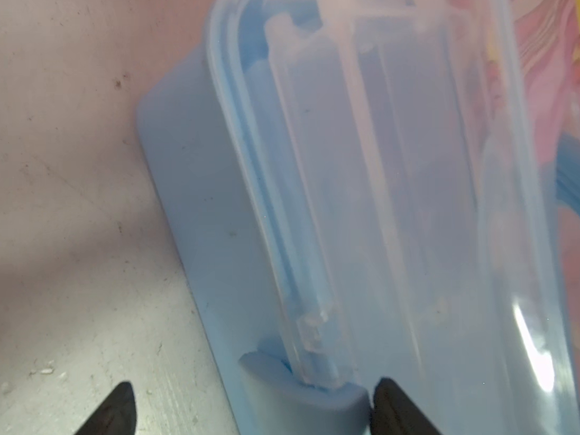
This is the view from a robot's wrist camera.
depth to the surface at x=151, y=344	140 millimeters
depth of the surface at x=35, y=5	115 millimeters
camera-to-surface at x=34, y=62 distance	114 millimeters
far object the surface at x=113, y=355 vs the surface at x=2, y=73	The surface at x=113, y=355
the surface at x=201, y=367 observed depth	159 millimeters
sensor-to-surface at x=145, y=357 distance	139 millimeters
